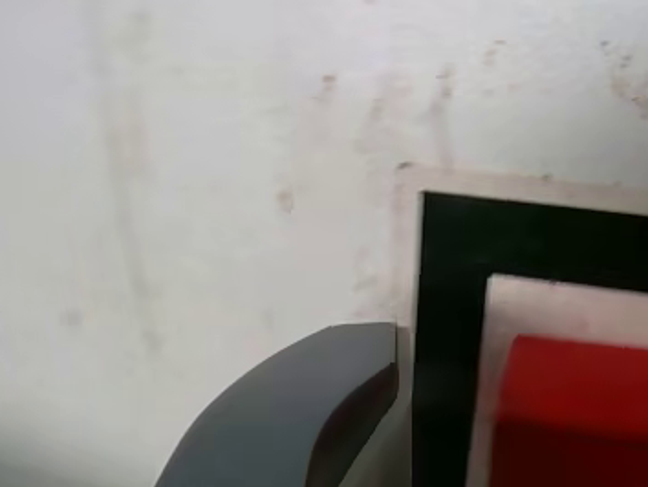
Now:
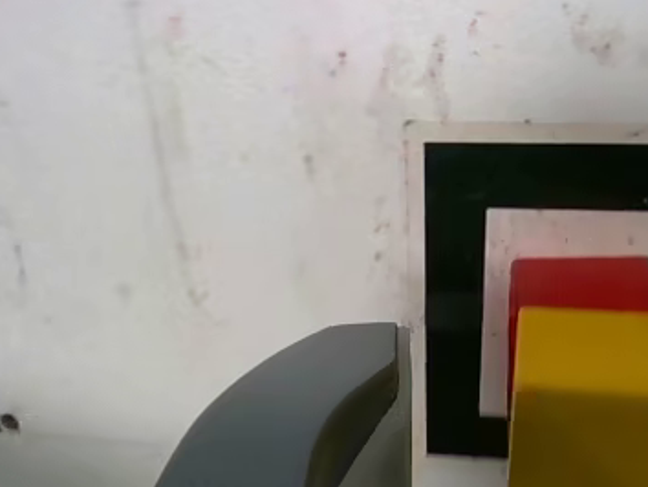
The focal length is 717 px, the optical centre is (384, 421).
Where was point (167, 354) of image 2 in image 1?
[120, 393]
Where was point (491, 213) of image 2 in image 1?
[494, 281]
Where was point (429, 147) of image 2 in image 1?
[427, 196]
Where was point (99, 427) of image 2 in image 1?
[45, 461]
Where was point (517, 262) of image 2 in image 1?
[519, 340]
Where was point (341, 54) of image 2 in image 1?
[328, 77]
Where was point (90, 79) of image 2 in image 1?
[44, 80]
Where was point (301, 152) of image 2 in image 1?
[277, 187]
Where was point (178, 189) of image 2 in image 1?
[137, 214]
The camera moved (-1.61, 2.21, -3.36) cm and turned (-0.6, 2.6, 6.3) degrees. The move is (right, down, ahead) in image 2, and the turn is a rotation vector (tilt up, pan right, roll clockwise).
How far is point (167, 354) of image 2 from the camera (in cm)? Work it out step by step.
In image 1: (120, 393)
Lens distortion: small
Without the rotation = (120, 393) rotated by (0.6, -2.6, -6.3) degrees = (80, 416)
Parallax in x = 80 - 167 = -87 px
Pixels from centre = 80 - 384 = -304 px
Depth = (focal length × move right - pixels from centre × move ahead) / parallax = (717 × (-1.61) - (-304) × (-3.36)) / (-87) = (-1154.37 - 1021.44) / (-87) = -2175.81 / (-87) = 25.0 cm
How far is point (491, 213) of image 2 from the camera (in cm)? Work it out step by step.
In image 1: (494, 281)
Lens distortion: small
Without the rotation = (494, 281) rotated by (0.6, -2.6, -6.3) degrees = (445, 265)
Parallax in y = 265 - 213 = 52 px
Pixels from centre = 265 - 421 = -156 px
Depth = (focal length × move down - pixels from centre × move ahead) / parallax = (717 × 2.21 - (-156) × (-3.36)) / 52 = (1584.57 - 524.16) / 52 = 1060.41 / 52 = 20.4 cm
